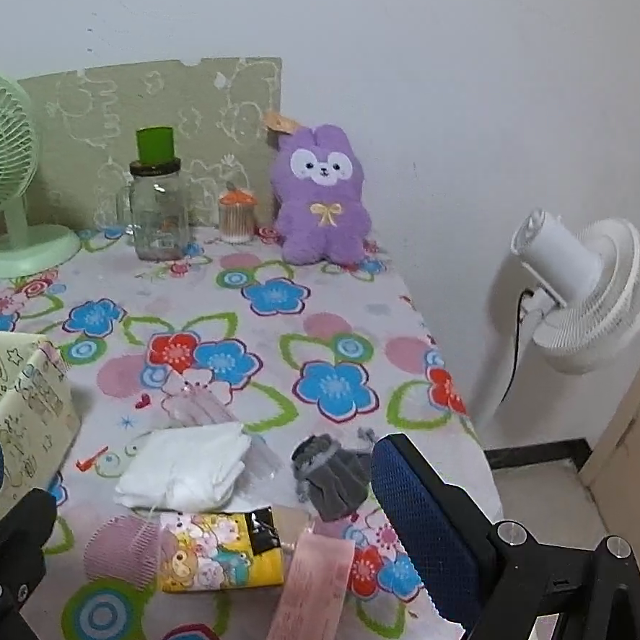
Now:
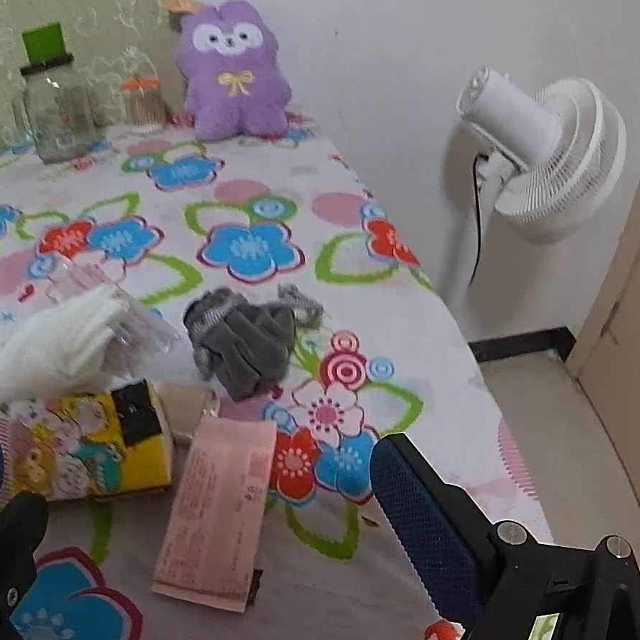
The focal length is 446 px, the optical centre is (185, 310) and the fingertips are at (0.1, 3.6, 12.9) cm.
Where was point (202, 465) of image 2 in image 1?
[302, 570]
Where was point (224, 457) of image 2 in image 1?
[318, 564]
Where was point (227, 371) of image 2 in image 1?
[324, 501]
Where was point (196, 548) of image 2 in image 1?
[296, 627]
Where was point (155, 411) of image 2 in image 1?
[275, 530]
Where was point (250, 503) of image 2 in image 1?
[335, 598]
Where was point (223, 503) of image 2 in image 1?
[317, 598]
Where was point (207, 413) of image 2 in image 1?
[305, 530]
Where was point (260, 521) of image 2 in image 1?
[340, 611]
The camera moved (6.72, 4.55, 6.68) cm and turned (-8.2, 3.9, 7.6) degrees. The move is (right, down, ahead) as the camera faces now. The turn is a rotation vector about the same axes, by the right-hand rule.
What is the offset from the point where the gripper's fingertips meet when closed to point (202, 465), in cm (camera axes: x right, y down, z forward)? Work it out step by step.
In image 1: (302, 570)
Lens distortion: too large to triangulate
Depth by eye ≈ 19.5 cm
Right of the camera ≈ 0.8 cm
Down from the camera ≈ 7.1 cm
From the fingertips = (right, down, depth) − fingertips = (0.8, 7.1, 19.5) − (0.1, 3.6, 12.9) = (0.7, 3.5, 6.6) cm
Between the fingers? no
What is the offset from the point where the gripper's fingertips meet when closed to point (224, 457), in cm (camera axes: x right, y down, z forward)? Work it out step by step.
In image 1: (318, 564)
Lens distortion: too large to triangulate
Depth by eye ≈ 19.7 cm
Right of the camera ≈ 1.8 cm
Down from the camera ≈ 6.7 cm
From the fingertips = (right, down, depth) − fingertips = (1.8, 6.7, 19.7) − (0.1, 3.6, 12.9) = (1.7, 3.1, 6.8) cm
Between the fingers? no
